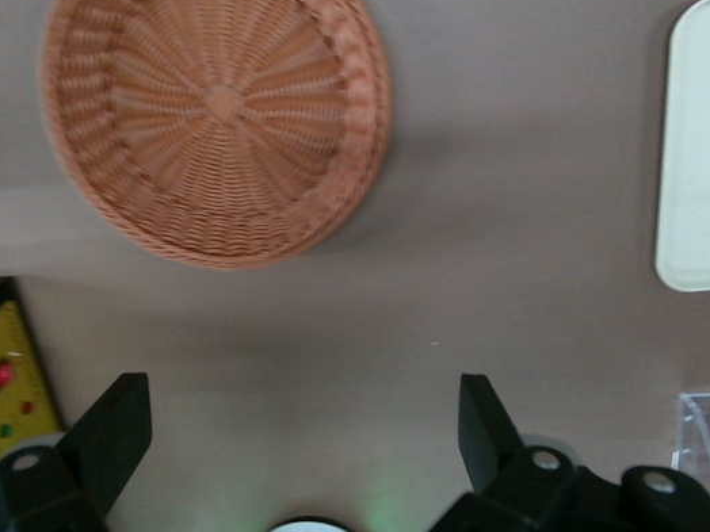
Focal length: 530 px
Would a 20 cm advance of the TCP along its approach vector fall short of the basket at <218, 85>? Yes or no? yes
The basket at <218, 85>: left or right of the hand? left
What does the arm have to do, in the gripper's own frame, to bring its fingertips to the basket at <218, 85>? 10.4 cm to the left, 11.5 cm up, 34.0 cm forward
